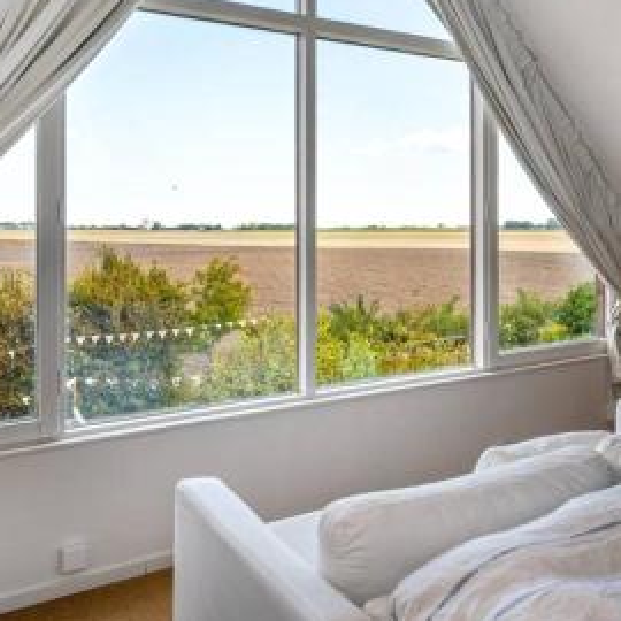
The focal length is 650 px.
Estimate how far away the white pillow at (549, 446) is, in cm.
180.1
